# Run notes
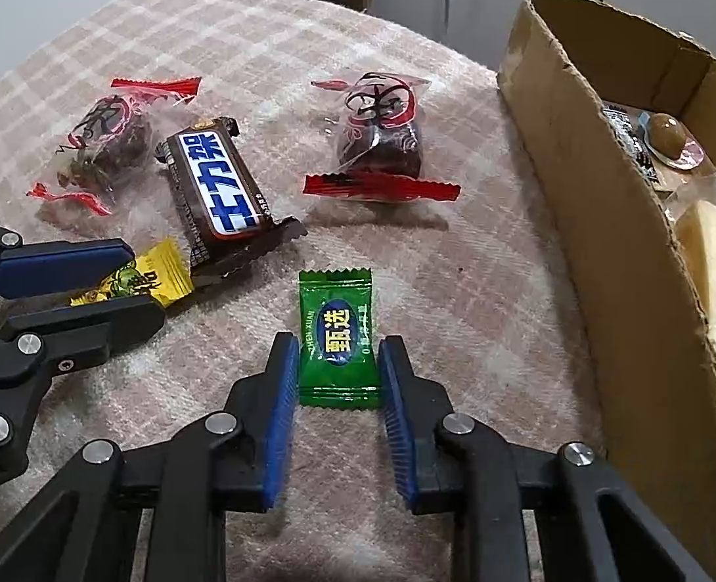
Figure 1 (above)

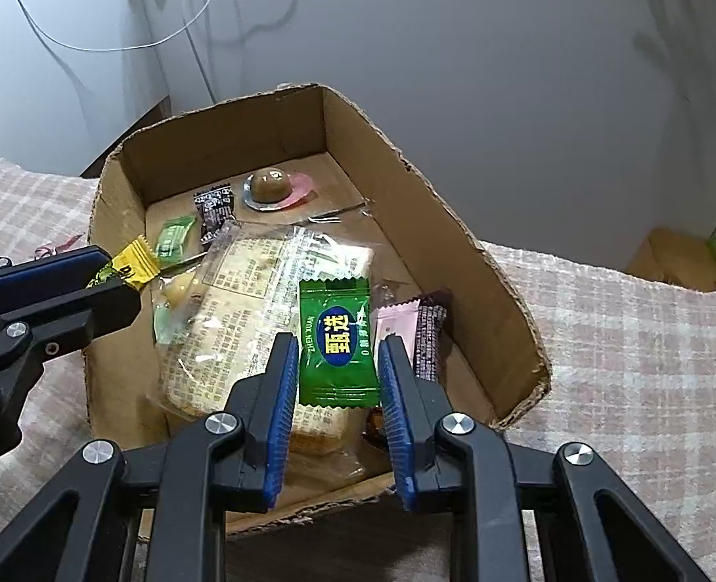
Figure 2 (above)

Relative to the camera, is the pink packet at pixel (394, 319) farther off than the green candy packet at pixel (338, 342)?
yes
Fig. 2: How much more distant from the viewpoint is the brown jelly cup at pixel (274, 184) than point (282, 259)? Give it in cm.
6.9 centimetres
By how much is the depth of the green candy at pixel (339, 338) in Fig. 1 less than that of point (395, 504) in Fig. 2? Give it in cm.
3.8 centimetres
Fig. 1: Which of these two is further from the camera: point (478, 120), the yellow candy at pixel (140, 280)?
point (478, 120)
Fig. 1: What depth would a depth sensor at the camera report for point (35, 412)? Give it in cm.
7.5 centimetres
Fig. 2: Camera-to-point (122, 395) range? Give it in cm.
15.1 centimetres
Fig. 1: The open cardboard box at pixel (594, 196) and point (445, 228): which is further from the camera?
point (445, 228)
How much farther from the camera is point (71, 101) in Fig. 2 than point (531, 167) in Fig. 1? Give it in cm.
29.1 centimetres
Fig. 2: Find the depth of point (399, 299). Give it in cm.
22.3 centimetres
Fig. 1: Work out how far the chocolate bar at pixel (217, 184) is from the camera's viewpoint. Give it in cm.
13.1 centimetres
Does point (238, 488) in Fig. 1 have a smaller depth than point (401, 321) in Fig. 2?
yes
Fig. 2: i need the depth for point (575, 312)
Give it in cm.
21.6 centimetres
